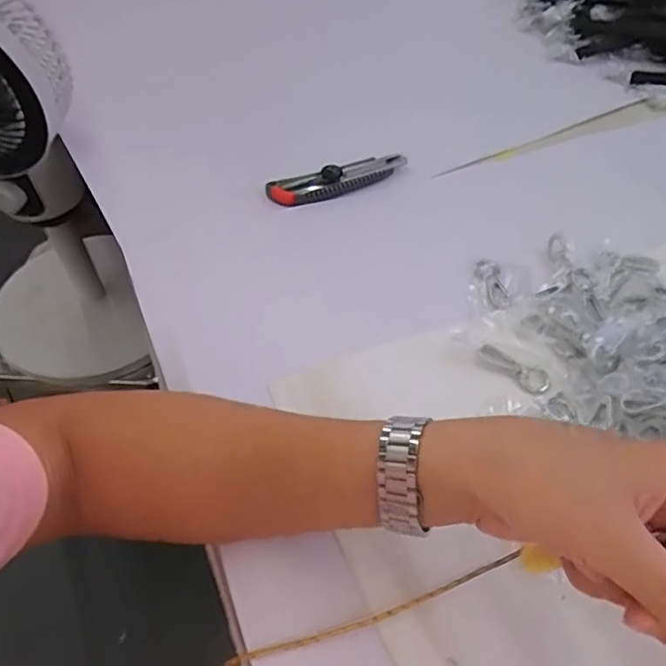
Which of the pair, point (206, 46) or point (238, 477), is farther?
point (206, 46)

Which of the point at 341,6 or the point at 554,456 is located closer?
the point at 554,456

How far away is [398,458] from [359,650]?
0.391 feet

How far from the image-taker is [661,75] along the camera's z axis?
745mm

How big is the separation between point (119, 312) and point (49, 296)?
11.8 centimetres

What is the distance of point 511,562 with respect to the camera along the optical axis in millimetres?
337

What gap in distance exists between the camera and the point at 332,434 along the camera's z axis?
31.8cm

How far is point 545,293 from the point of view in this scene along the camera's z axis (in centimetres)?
49.5

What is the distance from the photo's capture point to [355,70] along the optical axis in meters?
1.003

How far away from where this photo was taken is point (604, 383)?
1.398 ft

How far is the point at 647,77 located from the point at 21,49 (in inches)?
28.24

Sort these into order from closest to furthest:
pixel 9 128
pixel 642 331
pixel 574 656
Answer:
1. pixel 574 656
2. pixel 642 331
3. pixel 9 128

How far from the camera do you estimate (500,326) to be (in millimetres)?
478

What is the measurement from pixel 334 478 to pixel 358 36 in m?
0.865

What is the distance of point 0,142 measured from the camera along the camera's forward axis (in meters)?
0.609

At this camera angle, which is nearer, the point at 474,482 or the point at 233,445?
the point at 474,482

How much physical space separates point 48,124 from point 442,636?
56.8cm

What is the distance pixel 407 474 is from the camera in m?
0.290

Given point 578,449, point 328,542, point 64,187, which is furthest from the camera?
point 64,187

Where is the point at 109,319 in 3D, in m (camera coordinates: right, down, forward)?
(-0.335, -0.019, 0.904)

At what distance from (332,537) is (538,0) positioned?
84.2 centimetres

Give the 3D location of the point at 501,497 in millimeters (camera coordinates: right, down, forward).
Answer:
(79, 77, 275)

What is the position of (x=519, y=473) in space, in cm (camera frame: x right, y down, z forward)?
(8.8, 6.6, 27.5)
